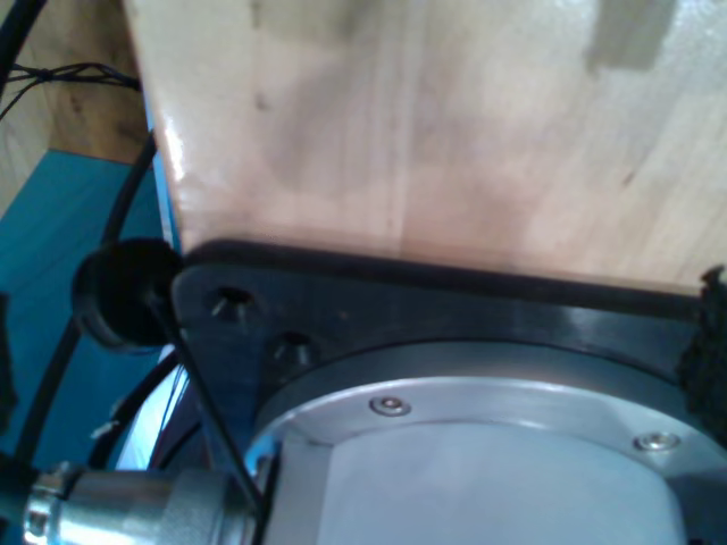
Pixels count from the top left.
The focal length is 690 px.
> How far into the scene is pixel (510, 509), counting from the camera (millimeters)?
125
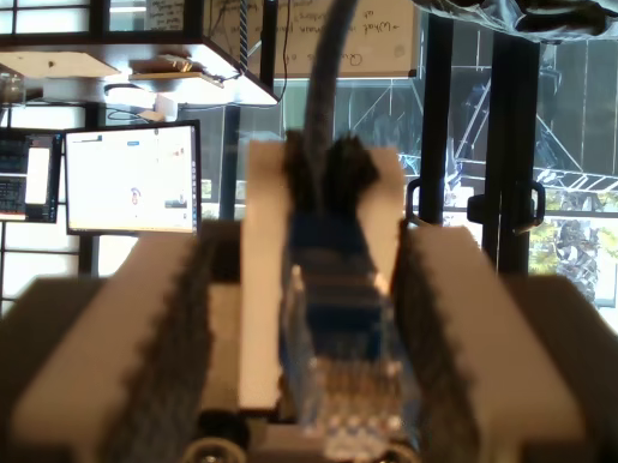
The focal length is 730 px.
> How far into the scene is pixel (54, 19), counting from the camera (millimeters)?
2311
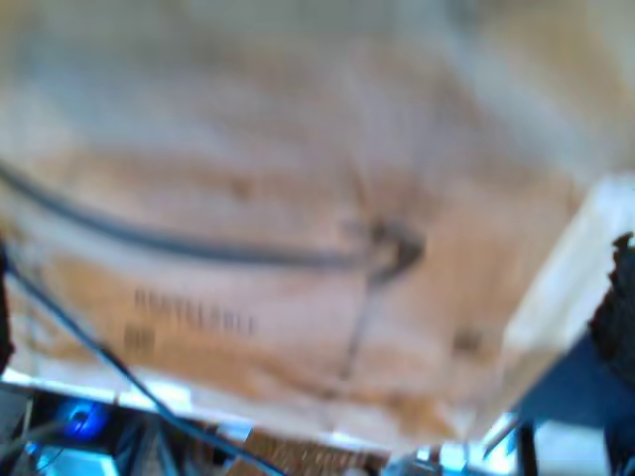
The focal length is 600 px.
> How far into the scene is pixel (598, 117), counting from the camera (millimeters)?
287
